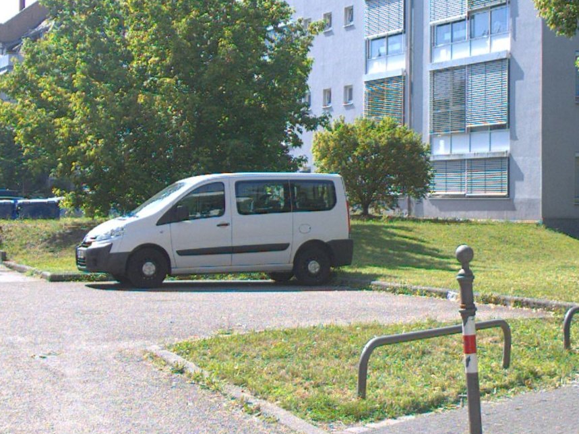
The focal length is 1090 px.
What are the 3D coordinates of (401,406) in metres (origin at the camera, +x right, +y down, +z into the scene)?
(0.73, 1.18, 7.13)

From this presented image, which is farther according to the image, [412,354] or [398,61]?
[398,61]

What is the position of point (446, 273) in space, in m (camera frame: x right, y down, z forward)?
(2.84, 0.98, 19.63)

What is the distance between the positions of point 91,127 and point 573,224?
16.0 metres

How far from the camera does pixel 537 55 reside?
3396 cm

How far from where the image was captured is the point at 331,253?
19.6 m

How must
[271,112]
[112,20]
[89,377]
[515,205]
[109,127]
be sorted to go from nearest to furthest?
1. [89,377]
2. [109,127]
3. [271,112]
4. [112,20]
5. [515,205]

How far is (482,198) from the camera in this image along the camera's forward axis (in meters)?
36.5

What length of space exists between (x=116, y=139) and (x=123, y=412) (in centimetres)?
1959

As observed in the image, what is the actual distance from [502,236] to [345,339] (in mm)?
20182

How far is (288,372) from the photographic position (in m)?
8.35

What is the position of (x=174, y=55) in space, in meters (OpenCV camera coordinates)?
(-2.72, -3.66, 25.89)

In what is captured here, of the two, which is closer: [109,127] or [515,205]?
[109,127]

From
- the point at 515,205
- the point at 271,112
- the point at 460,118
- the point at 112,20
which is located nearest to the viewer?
the point at 271,112

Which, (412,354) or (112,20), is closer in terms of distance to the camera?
(412,354)

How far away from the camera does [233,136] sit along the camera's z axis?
89.1 feet

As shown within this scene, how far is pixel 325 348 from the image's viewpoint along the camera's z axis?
369 inches

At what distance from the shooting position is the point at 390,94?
41.5 metres

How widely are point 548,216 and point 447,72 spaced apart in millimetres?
6943

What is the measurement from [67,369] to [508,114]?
28028 mm

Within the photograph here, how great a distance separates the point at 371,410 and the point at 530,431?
3.47ft

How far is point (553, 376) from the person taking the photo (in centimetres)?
838

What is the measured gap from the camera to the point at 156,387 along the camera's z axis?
26.8ft
